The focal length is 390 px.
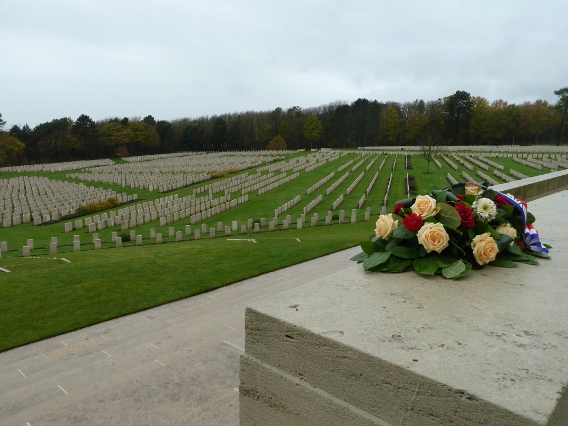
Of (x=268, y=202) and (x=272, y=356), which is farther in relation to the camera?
(x=268, y=202)

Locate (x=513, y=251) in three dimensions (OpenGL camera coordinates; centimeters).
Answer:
(169, -28, -286)

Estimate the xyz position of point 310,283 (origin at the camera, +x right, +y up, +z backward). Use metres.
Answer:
(0.17, -0.45, -2.50)

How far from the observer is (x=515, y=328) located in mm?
1780

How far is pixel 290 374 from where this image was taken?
189 cm

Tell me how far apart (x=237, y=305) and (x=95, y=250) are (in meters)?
8.62

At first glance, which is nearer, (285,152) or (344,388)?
(344,388)

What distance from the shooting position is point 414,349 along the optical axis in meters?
1.60

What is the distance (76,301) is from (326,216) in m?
12.9

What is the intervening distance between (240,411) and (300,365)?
59 cm

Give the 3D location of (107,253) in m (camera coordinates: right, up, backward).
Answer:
(-4.98, -1.13, -10.98)

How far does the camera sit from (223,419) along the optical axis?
3.57m

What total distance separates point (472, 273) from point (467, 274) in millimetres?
58

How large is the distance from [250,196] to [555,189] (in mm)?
21100

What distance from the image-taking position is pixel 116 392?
4.02 metres

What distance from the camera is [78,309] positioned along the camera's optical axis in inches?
259

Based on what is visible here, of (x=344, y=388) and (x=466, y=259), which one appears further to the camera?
(x=466, y=259)

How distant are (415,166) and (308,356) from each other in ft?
146

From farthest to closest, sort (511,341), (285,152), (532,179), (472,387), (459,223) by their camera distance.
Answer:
(285,152)
(532,179)
(459,223)
(511,341)
(472,387)

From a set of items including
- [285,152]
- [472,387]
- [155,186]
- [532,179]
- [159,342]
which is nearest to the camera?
[472,387]

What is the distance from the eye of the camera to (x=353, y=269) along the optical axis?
2768 millimetres

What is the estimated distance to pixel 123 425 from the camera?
138 inches

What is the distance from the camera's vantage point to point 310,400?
71.6 inches
